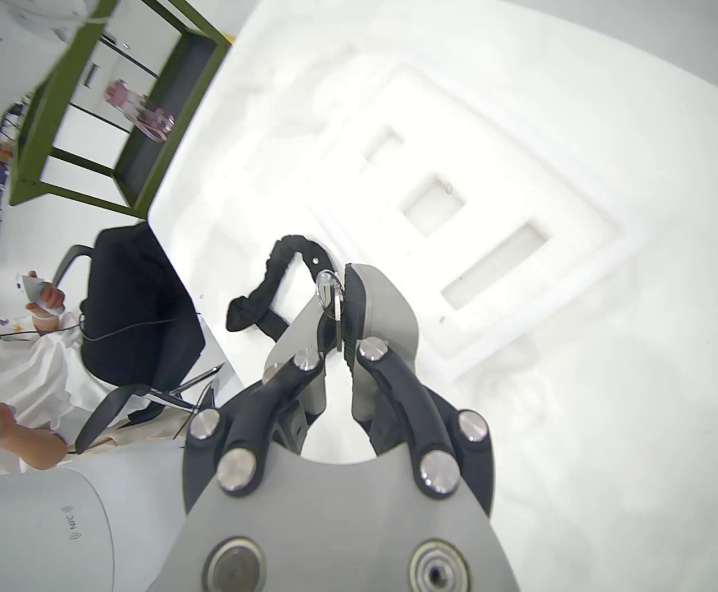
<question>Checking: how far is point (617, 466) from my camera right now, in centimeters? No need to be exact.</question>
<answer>21 cm.</answer>
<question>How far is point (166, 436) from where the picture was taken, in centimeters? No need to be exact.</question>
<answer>82 cm from the camera.</answer>
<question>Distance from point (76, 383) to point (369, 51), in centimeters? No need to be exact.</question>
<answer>Approximately 95 cm.</answer>
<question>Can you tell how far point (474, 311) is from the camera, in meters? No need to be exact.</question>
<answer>Around 0.24 m.</answer>
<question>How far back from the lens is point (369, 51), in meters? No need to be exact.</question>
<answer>Depth: 0.35 m.</answer>
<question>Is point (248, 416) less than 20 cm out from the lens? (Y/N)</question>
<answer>Y.</answer>
